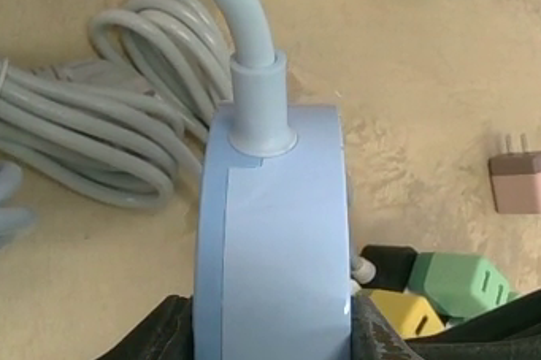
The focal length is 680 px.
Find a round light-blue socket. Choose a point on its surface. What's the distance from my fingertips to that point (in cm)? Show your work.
Where the fingertips would meet: pixel (274, 311), depth ≈ 14.8 cm
Round light-blue socket: pixel (273, 235), depth ≈ 12.0 cm
Forward = object depth − fingertip depth = 12.0 − 14.8 = -2.8 cm
Right of the fingertips ≈ 0.1 cm
Down from the fingertips ≈ -1.8 cm
Distance = √(forward² + right² + down²) = √((-2.8)² + 0.1² + (-1.8)²) = 3.3 cm
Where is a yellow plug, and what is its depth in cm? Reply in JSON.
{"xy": [410, 314], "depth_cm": 34.3}
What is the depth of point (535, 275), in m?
0.59
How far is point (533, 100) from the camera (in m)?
0.60
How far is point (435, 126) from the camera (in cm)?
49.4
